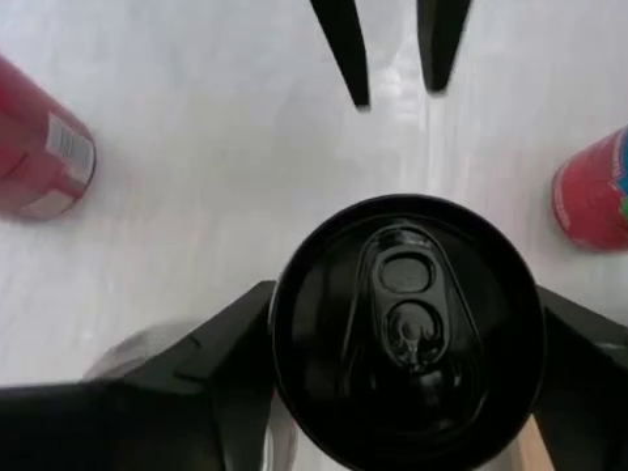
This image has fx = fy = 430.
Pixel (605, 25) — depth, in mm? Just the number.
279

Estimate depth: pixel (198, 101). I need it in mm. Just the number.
260

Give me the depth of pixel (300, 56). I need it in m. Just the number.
0.267

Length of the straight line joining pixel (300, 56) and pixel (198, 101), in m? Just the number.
0.069

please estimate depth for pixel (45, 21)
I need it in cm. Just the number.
26.5

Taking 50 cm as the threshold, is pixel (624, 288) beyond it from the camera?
no

